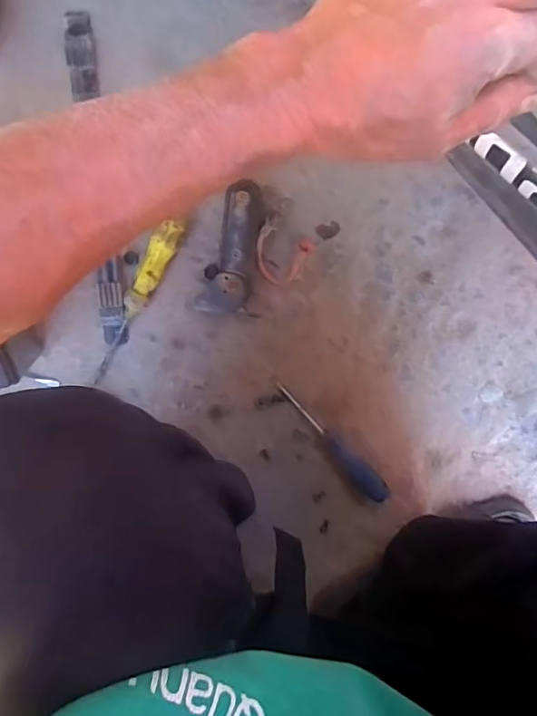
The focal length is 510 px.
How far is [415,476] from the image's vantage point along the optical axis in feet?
1.998

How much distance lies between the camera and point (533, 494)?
615 millimetres

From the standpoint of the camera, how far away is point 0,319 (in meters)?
0.233

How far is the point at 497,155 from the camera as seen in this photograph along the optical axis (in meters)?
0.331

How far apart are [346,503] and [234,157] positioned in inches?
18.49

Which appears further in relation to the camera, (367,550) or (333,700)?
(367,550)

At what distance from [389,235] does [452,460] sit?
0.902 feet

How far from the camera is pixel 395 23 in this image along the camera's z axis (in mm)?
219

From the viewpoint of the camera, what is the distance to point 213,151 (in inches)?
8.98

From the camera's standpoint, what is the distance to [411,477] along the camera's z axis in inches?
23.99

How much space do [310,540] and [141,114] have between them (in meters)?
0.518

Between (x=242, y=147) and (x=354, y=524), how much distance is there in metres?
0.494

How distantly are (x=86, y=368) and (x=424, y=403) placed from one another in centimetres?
38.7

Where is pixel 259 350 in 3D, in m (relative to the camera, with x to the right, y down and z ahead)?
(-0.010, -0.009, 0.577)

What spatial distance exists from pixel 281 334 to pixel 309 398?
0.258ft

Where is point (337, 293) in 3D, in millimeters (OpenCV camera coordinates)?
(78, -73, 572)

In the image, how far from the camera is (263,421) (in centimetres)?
58.2

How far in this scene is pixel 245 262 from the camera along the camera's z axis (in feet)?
1.757

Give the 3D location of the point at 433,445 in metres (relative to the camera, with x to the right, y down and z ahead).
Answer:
(0.194, 0.103, 0.603)

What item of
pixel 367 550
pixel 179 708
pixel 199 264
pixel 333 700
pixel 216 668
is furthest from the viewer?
pixel 367 550

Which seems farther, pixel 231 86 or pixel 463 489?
pixel 463 489

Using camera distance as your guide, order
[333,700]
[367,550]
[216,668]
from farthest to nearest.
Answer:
[367,550], [333,700], [216,668]

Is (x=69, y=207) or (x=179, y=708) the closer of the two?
(x=179, y=708)
